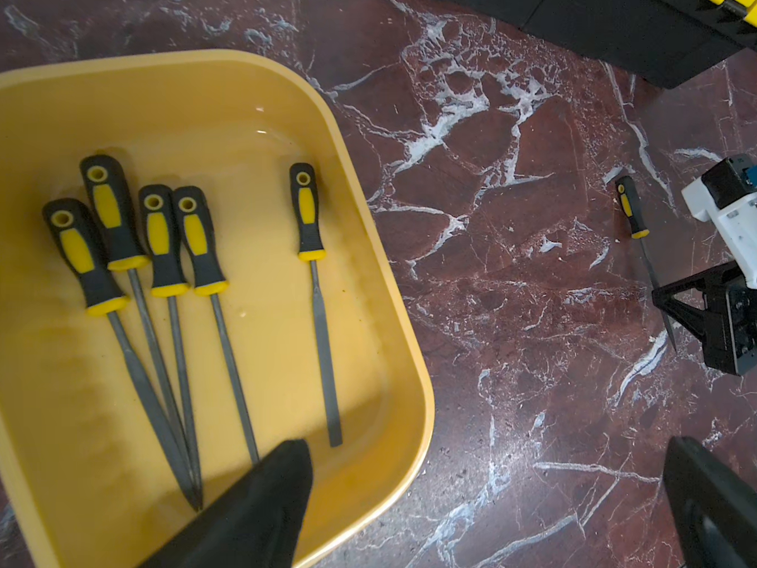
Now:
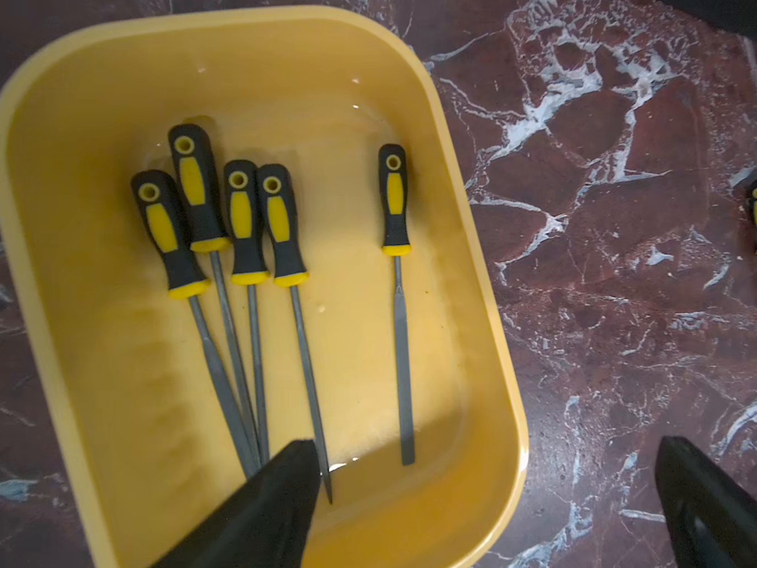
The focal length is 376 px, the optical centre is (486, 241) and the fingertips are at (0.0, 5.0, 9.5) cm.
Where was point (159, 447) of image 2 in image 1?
[86, 452]
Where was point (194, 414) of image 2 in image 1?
[118, 422]
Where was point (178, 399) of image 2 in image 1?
[101, 410]
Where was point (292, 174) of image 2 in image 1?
[207, 194]
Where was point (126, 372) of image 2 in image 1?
[48, 382]
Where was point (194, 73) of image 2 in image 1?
[104, 110]
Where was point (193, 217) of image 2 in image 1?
[109, 239]
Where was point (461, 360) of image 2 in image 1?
[379, 348]
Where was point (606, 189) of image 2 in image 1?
[500, 192]
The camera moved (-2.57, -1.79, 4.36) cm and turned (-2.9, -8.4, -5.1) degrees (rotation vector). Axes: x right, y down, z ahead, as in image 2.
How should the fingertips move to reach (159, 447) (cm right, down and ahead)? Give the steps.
In image 1: (86, 452)
Lens distortion: small
Without the rotation = (86, 452) rotated by (2.9, 8.4, 5.1) degrees = (182, 374)
Parallax in y = 374 - 447 = -73 px
Pixels from centre = 374 - 241 = 133 px
Depth = (focal length · move down - pixels from centre · move ahead) / parallax = (376 · (-1.79) - 133 · 4.36) / (-73) = (-673.04 - 579.88) / (-73) = -1252.92 / (-73) = 17.2 cm
Right of the camera ≈ -15.1 cm
Down from the camera ≈ 8.9 cm
Offset = (right, down, depth) - fingertips = (-15.1, 8.9, 17.2) - (0.0, 5.0, 9.5) = (-15.1, 3.9, 7.7) cm
If I closed now, would that point be between the fingertips? no
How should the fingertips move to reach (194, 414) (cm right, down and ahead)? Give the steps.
In image 1: (118, 422)
Lens distortion: small
Without the rotation = (118, 422) rotated by (2.9, 8.4, 5.1) degrees = (207, 353)
Parallax in y = 353 - 414 = -61 px
Pixels from centre = 353 - 241 = 112 px
Depth = (focal length · move down - pixels from centre · move ahead) / parallax = (376 · (-1.79) - 112 · 4.36) / (-61) = (-673.04 - 488.32) / (-61) = -1161.36 / (-61) = 19.0 cm
Right of the camera ≈ -14.8 cm
Down from the camera ≈ 8.2 cm
Offset = (right, down, depth) - fingertips = (-14.8, 8.2, 19.0) - (0.0, 5.0, 9.5) = (-14.8, 3.2, 9.5) cm
If I closed now, would that point be between the fingertips? no
